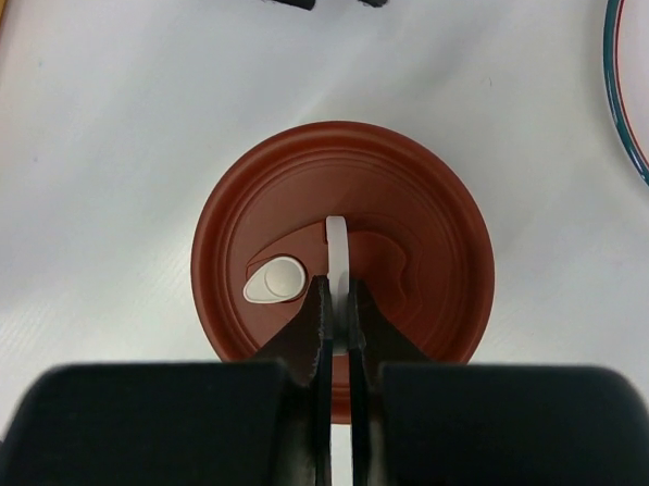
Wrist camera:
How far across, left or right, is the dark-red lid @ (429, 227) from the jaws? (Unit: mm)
right by 30 mm

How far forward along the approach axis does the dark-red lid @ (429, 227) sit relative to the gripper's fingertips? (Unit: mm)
12 mm

